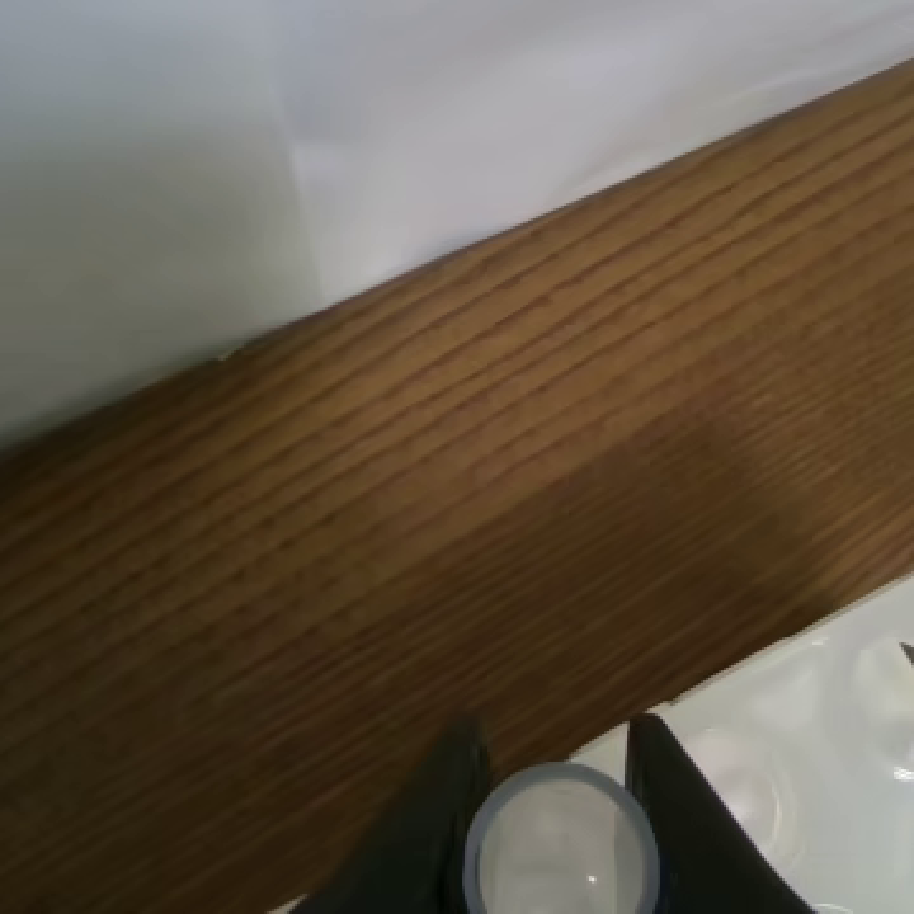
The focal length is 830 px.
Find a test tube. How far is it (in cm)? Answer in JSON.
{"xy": [559, 836], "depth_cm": 7.2}
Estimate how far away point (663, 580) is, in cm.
21.6
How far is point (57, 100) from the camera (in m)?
0.150
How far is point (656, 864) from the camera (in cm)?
7.2
